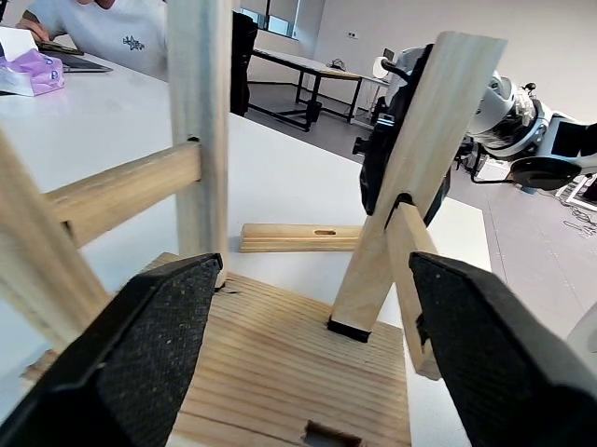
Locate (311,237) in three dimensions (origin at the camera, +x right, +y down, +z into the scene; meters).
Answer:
(0.005, -0.004, 0.342)

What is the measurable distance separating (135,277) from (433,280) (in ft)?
0.262

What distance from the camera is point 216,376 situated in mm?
187

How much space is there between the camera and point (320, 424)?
178 millimetres

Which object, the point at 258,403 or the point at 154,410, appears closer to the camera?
the point at 154,410

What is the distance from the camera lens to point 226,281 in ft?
0.852

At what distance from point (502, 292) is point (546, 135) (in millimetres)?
350

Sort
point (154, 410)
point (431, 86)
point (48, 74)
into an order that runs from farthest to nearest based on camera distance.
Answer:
point (48, 74), point (431, 86), point (154, 410)

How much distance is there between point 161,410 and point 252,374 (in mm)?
140

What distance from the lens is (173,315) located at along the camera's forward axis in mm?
69

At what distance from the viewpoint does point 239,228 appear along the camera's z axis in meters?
0.348

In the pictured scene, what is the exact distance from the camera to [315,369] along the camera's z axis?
208mm

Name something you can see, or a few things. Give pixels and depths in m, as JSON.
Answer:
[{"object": "held leg", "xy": [409, 186], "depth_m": 0.192}]

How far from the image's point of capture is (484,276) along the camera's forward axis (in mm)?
69

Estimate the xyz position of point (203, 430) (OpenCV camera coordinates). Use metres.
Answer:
(-0.059, 0.108, 0.162)

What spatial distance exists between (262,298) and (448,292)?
0.650 feet

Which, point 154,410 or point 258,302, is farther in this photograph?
point 258,302

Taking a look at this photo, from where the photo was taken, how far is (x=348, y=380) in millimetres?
207
